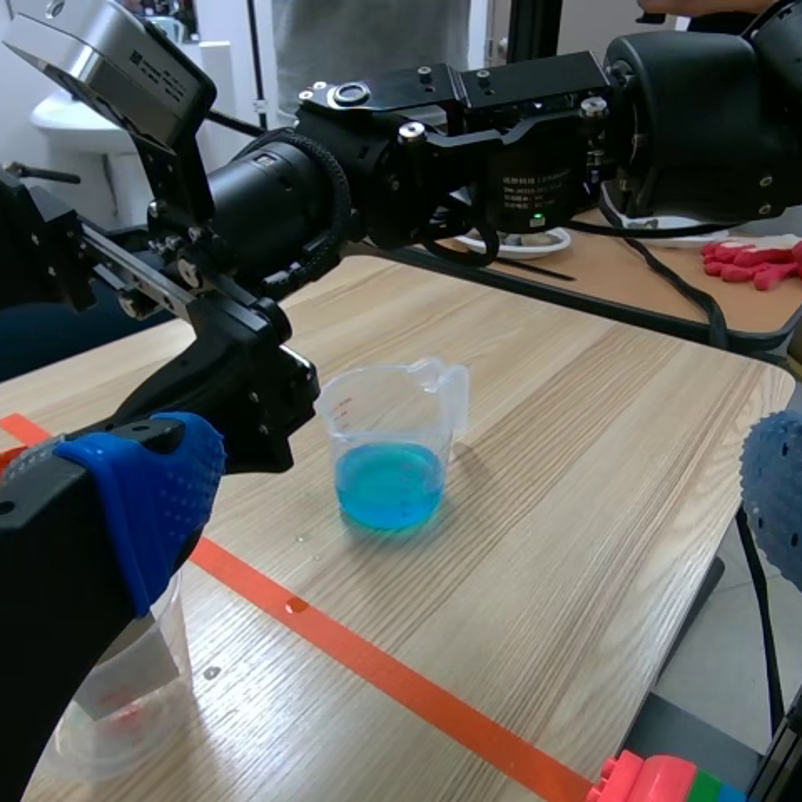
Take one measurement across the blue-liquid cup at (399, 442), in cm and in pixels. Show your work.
True size ≈ 11.2 cm
Endpoints: (388, 366), (412, 524)
Size in pixels = sqrt((412 - 388)^2 + (524 - 366)^2) = 160 px
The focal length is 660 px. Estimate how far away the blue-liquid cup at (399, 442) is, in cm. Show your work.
Distance from the camera = focal length * true size / size in pixels = 660 * 11.2 / 160 = 46.2 cm
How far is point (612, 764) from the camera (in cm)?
27.9
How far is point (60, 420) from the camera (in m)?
0.55
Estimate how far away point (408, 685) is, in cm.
34.3
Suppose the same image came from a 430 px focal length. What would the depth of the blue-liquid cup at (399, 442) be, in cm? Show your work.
Distance from the camera = focal length * true size / size in pixels = 430 * 11.2 / 160 = 30.1 cm
